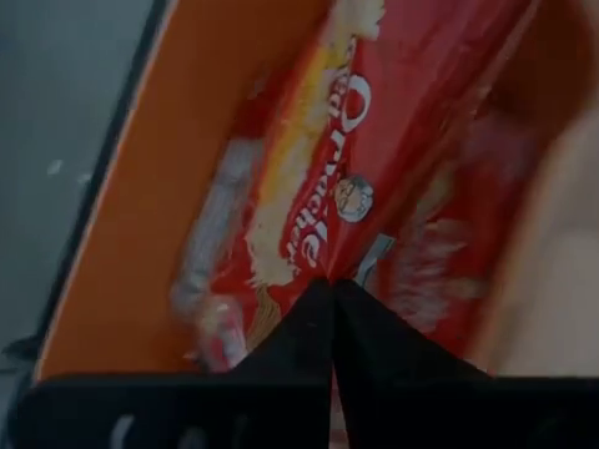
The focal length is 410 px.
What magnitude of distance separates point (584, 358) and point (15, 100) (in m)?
2.091

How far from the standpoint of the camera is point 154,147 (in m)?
0.206

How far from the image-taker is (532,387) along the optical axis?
0.034 m

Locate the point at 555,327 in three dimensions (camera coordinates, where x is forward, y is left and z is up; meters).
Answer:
(0.221, -0.142, -0.057)

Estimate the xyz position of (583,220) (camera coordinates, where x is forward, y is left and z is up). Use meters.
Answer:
(0.224, -0.159, 0.002)

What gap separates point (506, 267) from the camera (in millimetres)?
183

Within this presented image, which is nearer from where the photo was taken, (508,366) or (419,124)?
(419,124)

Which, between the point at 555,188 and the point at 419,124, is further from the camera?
the point at 555,188

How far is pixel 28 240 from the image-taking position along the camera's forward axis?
61.59 inches

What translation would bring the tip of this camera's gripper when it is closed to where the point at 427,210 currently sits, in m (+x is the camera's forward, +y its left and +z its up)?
(0.083, -0.051, 0.027)

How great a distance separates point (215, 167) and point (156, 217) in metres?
0.047

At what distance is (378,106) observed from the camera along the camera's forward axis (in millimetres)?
101

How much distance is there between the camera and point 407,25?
9.7 cm

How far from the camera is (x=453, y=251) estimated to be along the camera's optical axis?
0.605 feet

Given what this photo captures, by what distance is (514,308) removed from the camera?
22.9 cm

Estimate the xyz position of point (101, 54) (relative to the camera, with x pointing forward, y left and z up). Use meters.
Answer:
(1.559, 0.766, 0.659)

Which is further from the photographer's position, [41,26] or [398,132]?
[41,26]

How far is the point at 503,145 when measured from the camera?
188 mm

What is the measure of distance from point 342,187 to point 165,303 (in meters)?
0.176

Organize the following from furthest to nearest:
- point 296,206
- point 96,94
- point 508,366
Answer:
point 96,94 > point 508,366 > point 296,206

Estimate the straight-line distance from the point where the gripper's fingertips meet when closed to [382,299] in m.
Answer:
0.090

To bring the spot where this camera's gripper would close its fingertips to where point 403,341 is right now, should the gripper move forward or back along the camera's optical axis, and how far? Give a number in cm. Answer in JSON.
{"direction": "back", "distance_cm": 4.0}

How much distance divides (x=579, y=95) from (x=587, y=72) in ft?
0.046

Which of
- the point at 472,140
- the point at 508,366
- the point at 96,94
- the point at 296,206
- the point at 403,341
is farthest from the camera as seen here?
the point at 96,94

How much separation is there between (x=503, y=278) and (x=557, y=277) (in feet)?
0.223

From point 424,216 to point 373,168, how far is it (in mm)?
101

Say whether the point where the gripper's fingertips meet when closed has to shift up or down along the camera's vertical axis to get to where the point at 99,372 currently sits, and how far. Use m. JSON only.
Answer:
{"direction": "down", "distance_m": 0.060}
